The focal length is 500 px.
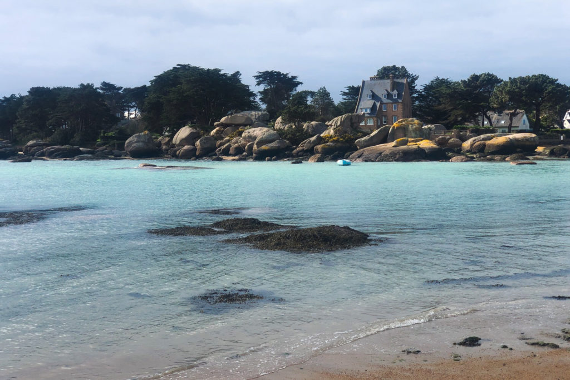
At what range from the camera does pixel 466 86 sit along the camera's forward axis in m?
78.2

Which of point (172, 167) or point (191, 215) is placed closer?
point (191, 215)

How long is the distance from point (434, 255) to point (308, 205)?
10.1 m

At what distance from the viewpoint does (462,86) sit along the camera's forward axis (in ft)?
252

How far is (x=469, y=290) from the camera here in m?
7.80

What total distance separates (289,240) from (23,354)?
22.3 feet

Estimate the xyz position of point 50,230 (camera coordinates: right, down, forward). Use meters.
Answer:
(-6.90, 1.18, 14.61)

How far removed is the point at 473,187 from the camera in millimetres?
26781

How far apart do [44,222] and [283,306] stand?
11.8m

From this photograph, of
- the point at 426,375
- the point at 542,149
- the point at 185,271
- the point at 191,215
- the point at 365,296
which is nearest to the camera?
the point at 426,375

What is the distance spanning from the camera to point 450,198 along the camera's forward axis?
73.0ft

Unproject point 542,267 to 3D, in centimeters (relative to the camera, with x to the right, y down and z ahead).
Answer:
(476, 144, 918)

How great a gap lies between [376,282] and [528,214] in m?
10.7

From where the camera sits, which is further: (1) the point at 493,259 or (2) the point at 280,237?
(2) the point at 280,237

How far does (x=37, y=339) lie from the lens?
612 centimetres

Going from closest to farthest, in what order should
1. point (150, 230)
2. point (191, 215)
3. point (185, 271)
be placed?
point (185, 271), point (150, 230), point (191, 215)

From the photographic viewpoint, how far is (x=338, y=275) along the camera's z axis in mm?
8945

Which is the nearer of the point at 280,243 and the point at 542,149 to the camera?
the point at 280,243

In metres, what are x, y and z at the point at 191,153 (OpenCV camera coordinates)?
(-12.91, -5.09, 68.81)

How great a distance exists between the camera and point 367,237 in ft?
40.4

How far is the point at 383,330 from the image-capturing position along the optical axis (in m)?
6.14

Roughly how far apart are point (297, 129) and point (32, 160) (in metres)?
39.1

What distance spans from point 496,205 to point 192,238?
1275cm
